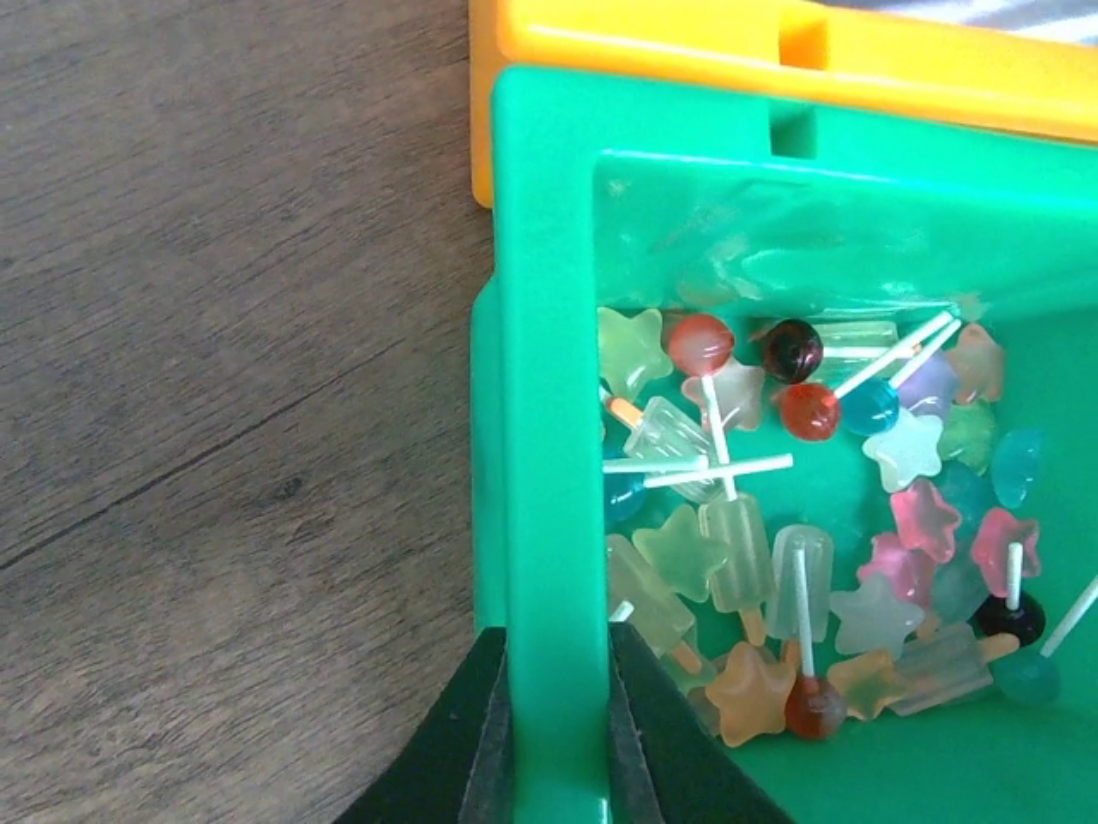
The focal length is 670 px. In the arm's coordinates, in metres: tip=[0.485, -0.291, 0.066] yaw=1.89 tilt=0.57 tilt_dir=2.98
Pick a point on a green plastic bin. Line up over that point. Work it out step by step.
Green plastic bin: pixel (645, 193)
Going straight down, the gripper lands at: (560, 662)
Gap right in the picture ≈ 0.006 m
Gap up in the picture ≈ 0.061 m
Picture right, in the arm's axes = (cos(yaw), sin(yaw)) = (cos(1.89), sin(1.89)) = (-0.314, 0.949)
Picture up, in the arm's axes = (-sin(yaw), cos(yaw)) = (-0.949, -0.314)
Move = gap right × picture right + gap up × picture up = 0.006 × (-0.314, 0.949) + 0.061 × (-0.949, -0.314) = (-0.060, -0.013) m
Target = tip + move = (0.485, -0.291) + (-0.060, -0.013) = (0.425, -0.304) m
Length of the move = √((-0.060)² + (-0.013)²) = 0.061 m
Lined up to begin with (within 0.02 m)? 0.061 ≥ 0.02, so no
